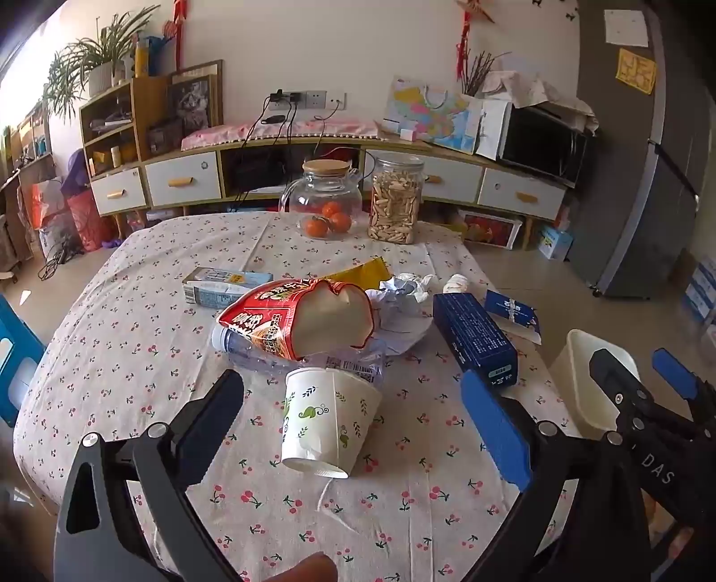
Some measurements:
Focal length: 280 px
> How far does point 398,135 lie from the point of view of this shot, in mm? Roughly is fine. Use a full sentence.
Looking through the camera, point 398,135 is about 975 mm away.
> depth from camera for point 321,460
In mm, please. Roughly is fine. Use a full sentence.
In this image, the depth of point 321,460 is roughly 163 mm.
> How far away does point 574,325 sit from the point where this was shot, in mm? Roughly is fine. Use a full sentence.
Point 574,325 appears at a camera distance of 805 mm.
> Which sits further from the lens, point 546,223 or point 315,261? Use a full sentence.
For point 315,261 versus point 546,223, the deeper object is point 546,223.
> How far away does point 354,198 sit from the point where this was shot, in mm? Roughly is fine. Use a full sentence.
The camera sees point 354,198 at a depth of 477 mm.
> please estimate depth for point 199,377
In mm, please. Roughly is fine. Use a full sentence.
The camera's distance to point 199,377 comes out to 253 mm.
